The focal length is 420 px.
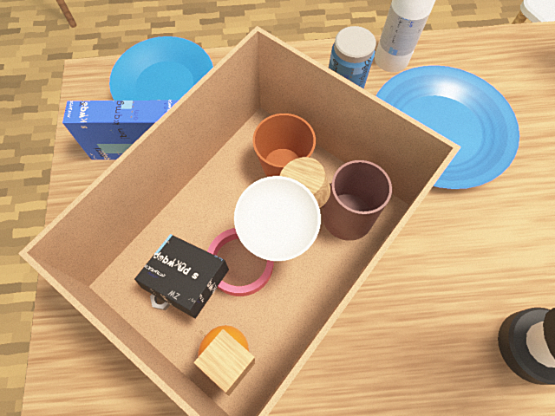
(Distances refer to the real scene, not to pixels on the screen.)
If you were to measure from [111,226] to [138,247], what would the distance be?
0.255ft

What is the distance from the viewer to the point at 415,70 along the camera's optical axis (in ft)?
2.380

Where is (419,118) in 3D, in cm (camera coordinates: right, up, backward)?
(23.2, 14.7, -70.8)

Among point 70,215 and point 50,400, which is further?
point 50,400

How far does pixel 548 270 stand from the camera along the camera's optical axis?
61.6 centimetres

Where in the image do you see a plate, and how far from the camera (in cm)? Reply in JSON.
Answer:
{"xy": [159, 69], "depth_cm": 74.0}

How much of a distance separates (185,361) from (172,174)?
256mm

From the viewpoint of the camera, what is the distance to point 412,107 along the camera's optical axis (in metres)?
0.715

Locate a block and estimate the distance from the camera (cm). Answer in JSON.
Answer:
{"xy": [225, 362], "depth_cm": 45.1}

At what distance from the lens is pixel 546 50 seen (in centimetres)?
77.1

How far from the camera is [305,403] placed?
54.3 cm

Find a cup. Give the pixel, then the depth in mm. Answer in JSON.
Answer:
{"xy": [282, 141], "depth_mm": 664}

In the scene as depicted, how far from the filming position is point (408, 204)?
649 millimetres

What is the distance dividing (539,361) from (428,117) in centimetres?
38.6

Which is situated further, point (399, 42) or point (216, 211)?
point (399, 42)

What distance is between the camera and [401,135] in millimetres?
537

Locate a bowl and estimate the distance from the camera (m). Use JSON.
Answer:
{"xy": [277, 218], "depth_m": 0.509}

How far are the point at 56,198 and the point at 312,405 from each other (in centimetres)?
48.1

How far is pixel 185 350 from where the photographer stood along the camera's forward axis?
1.841 ft

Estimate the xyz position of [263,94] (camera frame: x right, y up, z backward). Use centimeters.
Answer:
(-2.3, 18.0, -67.5)

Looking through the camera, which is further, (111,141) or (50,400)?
(111,141)
